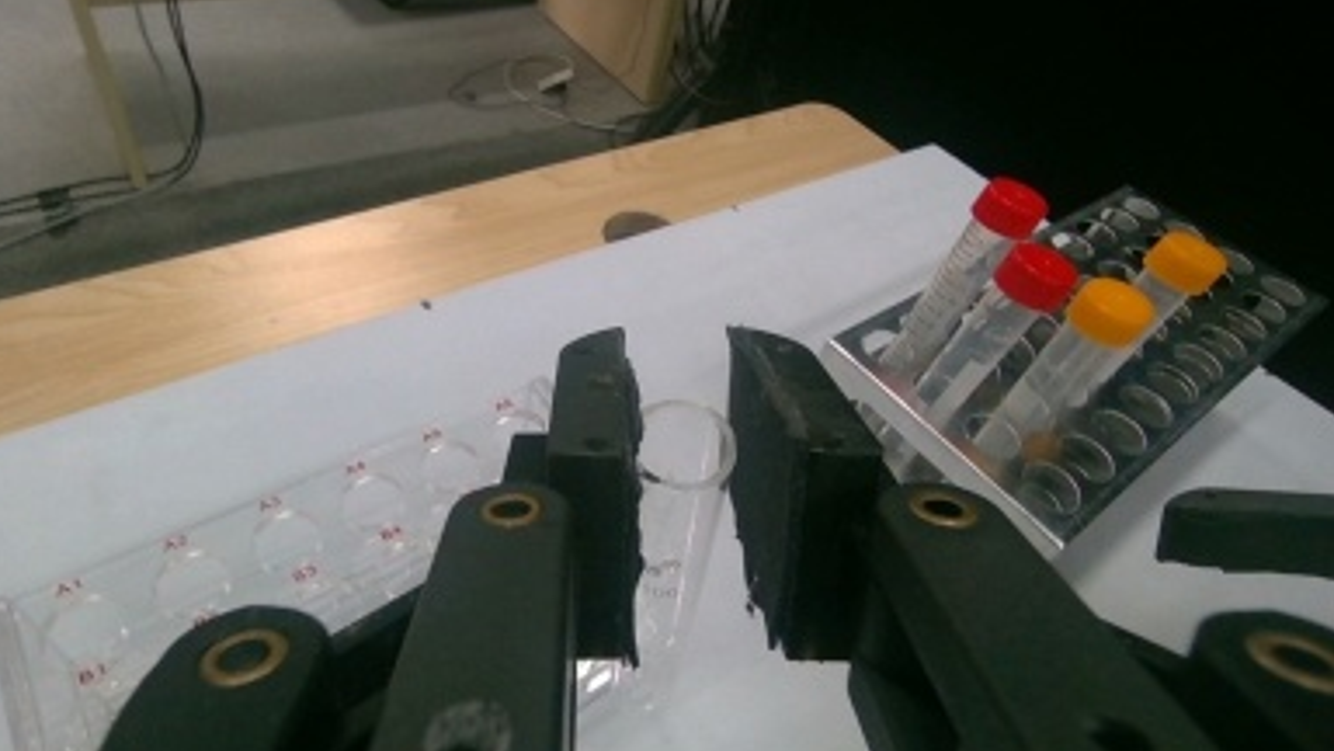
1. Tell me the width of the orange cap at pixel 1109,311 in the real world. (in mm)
20 millimetres
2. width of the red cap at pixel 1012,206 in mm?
20 millimetres
